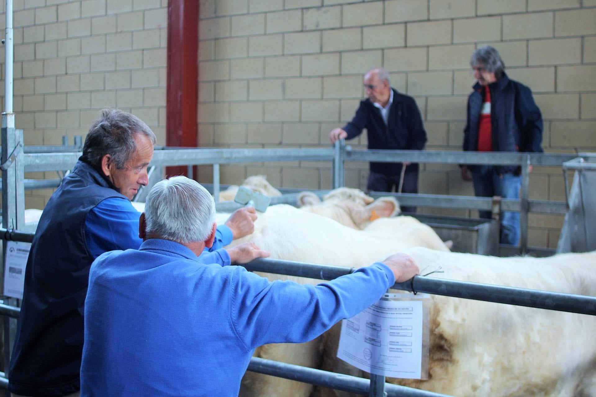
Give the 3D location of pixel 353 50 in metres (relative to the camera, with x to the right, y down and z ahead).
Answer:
(0.60, -1.61, 6.18)

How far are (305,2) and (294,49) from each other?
52 cm

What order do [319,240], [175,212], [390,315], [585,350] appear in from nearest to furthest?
[175,212], [390,315], [585,350], [319,240]

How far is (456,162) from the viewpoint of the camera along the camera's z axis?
13.6 feet

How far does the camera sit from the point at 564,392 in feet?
6.31

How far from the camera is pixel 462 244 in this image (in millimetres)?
3518

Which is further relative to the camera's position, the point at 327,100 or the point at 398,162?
the point at 327,100

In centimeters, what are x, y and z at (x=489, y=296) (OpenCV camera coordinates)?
(45, 23, 134)

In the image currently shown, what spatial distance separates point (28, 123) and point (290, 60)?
4.81 m

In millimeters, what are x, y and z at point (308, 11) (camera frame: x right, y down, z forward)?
(117, -2100, 6410)

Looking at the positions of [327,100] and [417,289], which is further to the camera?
[327,100]

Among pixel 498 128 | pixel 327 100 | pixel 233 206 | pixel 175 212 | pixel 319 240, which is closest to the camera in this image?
pixel 175 212

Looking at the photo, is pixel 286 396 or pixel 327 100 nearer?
pixel 286 396

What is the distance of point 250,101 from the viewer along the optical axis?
273 inches

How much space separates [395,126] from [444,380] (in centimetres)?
355

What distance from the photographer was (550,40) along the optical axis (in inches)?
205

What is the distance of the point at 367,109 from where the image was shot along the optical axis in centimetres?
523

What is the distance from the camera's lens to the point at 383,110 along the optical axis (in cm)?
520

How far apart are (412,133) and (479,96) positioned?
25.9 inches

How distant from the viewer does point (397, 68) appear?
5.94 meters

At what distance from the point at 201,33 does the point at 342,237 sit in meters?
5.52

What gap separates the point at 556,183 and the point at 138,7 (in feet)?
18.4

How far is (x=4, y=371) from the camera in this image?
2.21 m
